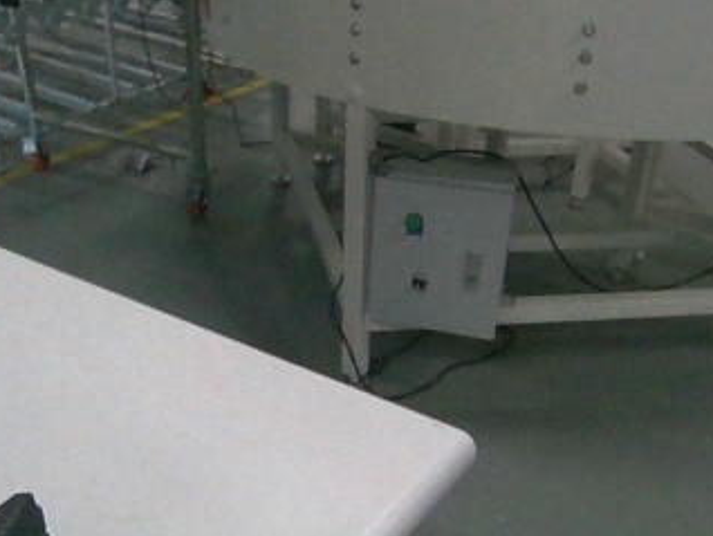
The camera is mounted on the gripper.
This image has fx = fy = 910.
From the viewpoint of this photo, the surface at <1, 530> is 8.8 centimeters away.
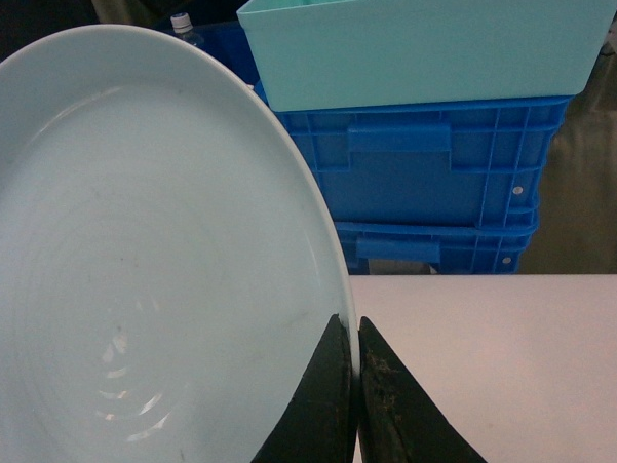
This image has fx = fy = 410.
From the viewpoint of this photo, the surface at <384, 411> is 6.9 centimeters away.
